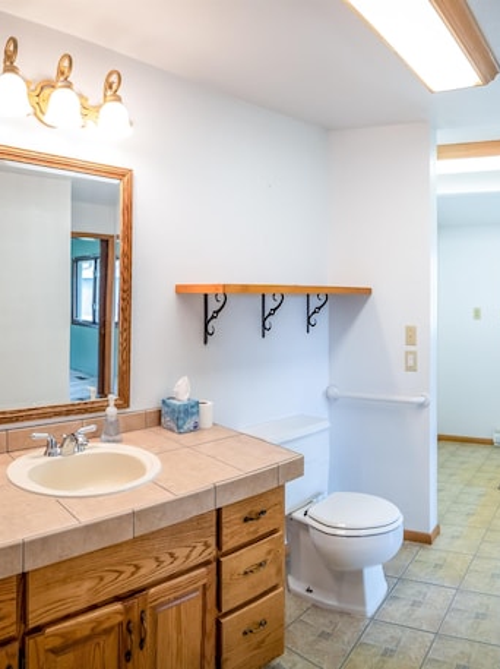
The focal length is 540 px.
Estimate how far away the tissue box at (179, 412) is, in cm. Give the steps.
Endpoints: (160, 415), (199, 415)
True size ~ 15.3 cm
Size in pixels = 199 - 160 = 39 px
Depth = focal length * true size / size in pixels = 540 * 15.3 / 39 = 211.8 cm
